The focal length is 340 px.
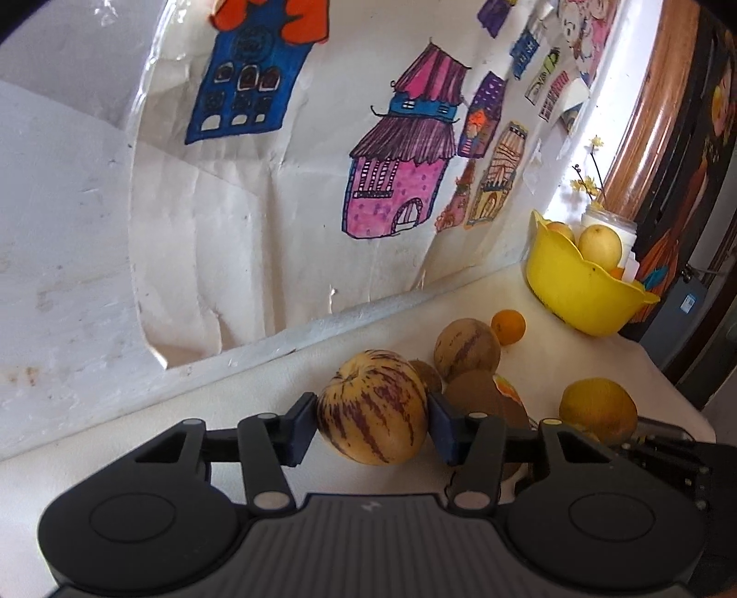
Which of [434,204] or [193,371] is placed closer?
[193,371]

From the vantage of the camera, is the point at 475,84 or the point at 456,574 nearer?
the point at 456,574

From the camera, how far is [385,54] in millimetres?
109

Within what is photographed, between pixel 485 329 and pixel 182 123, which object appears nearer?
pixel 182 123

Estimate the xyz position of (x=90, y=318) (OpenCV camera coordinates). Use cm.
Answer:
(-10.2, 0.0, 9.2)

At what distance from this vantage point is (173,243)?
0.316ft

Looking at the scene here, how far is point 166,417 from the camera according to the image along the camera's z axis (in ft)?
0.433

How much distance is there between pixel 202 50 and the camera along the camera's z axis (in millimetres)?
67

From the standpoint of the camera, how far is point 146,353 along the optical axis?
122 millimetres

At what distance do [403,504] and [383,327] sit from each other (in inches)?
7.74

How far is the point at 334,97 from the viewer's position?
0.366ft

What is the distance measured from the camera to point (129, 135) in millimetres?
70

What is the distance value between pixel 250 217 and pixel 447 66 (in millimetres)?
125

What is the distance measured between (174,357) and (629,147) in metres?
0.629

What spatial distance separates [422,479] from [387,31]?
0.207 meters

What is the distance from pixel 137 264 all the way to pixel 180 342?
0.097 ft

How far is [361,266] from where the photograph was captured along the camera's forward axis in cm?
18.5

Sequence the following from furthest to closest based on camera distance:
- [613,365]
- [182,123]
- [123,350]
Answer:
[613,365] → [123,350] → [182,123]

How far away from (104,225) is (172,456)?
0.243 ft

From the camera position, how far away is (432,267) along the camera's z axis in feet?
0.827

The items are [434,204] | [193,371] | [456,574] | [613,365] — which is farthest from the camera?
[613,365]

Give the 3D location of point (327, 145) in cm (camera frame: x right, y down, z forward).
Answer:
(-1.8, -7.1, 12.6)

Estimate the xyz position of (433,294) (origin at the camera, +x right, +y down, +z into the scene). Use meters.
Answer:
(0.058, -0.023, 0.313)
